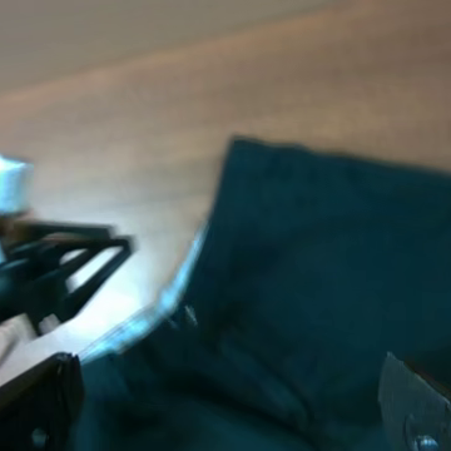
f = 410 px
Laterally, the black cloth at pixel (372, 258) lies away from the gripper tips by 5.4 in to the right.
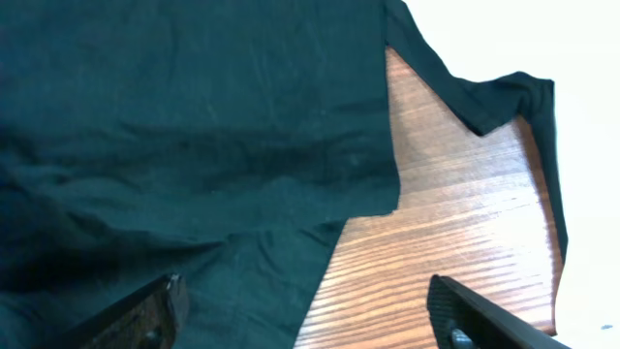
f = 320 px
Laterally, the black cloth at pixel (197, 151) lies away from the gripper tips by 3.7 in to the left.
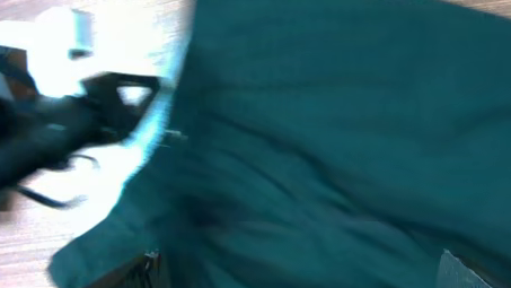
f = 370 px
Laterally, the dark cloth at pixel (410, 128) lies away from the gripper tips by 4.1 in to the right.
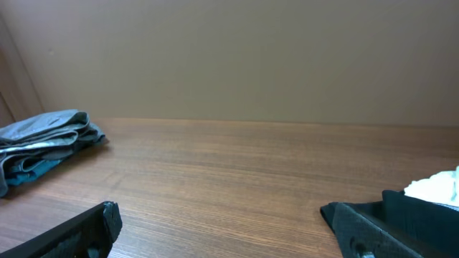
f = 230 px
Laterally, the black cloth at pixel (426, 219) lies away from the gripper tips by 9.2 in to the right.
